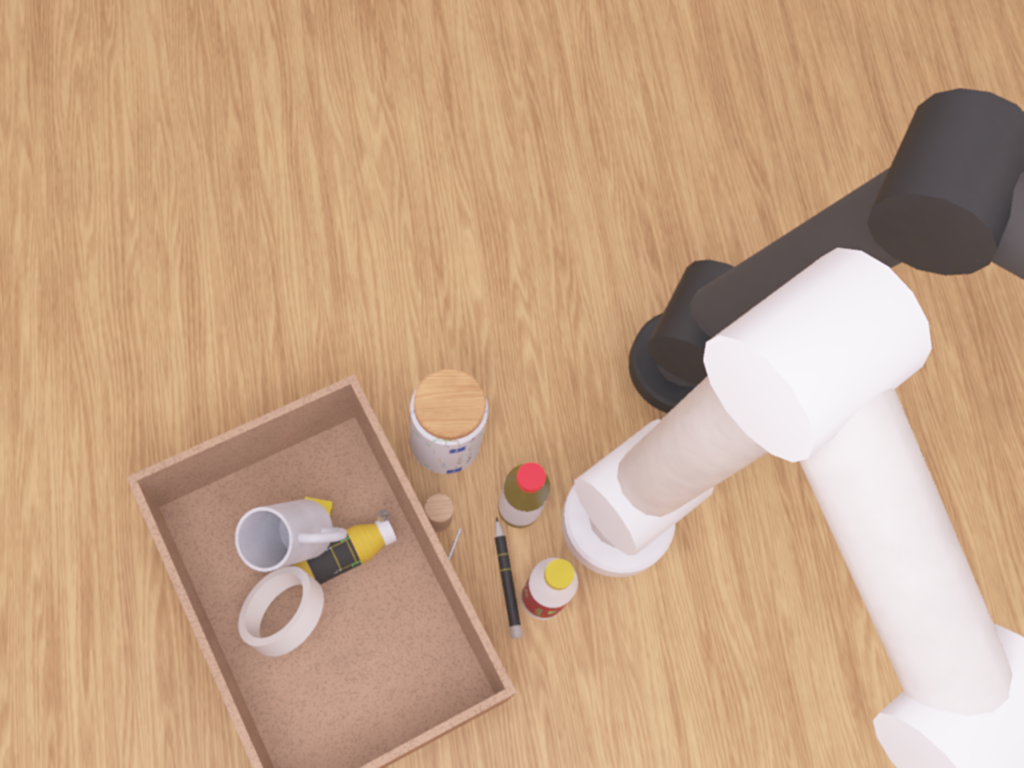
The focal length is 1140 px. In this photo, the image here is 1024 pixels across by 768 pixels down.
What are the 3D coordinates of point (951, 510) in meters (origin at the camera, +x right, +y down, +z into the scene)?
(0.533, 0.153, 1.385)

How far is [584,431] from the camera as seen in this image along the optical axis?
4.521 feet

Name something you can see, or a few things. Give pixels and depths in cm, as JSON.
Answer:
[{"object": "cylinder", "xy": [439, 511], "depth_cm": 127.5}]

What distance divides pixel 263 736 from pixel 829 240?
0.775 m

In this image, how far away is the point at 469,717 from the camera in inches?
44.82

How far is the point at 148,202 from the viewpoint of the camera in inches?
56.27

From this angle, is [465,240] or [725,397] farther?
[465,240]

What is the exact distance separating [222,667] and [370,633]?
174 millimetres

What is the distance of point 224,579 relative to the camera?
1.278 meters

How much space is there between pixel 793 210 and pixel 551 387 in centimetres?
41.5

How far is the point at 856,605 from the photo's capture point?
1.335 m

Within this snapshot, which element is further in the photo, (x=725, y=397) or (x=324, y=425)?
(x=324, y=425)

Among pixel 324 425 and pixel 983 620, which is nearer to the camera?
pixel 983 620

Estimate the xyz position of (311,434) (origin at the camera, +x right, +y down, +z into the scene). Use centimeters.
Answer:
(-23.4, 5.9, 133.3)

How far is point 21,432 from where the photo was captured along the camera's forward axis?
131.7 centimetres

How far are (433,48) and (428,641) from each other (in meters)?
0.788

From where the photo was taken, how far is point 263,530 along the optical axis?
1.223m

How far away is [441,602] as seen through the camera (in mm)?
1291
